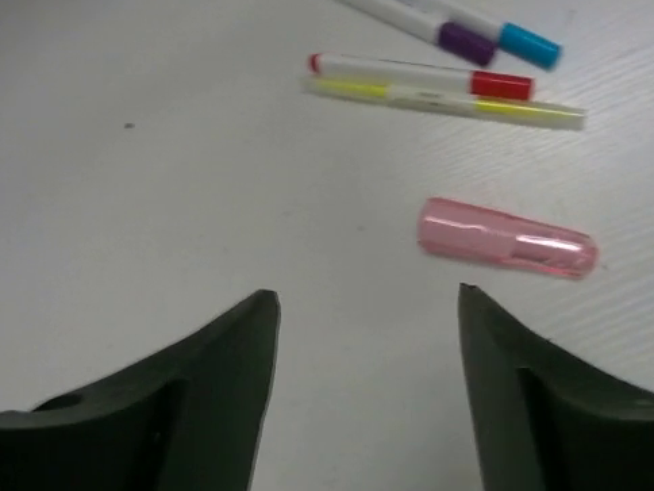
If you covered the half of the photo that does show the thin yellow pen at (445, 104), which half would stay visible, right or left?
left
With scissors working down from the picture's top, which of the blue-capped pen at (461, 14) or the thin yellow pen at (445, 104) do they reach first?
the blue-capped pen
